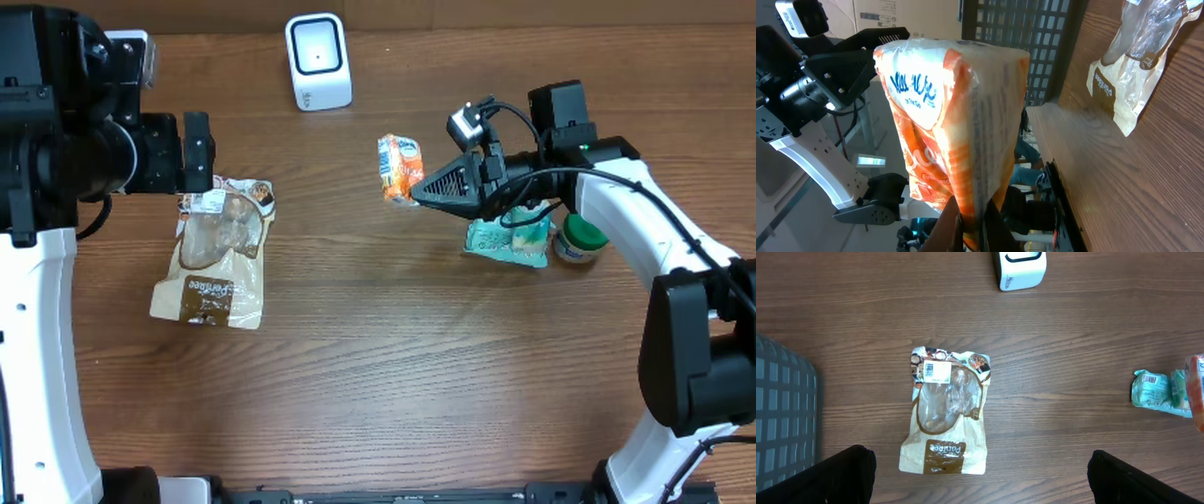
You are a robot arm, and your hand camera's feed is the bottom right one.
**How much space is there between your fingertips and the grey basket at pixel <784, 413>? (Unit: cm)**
Estimated at 33.7 centimetres.

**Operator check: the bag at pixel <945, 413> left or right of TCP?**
Left!

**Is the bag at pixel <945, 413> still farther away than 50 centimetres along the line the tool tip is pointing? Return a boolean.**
false

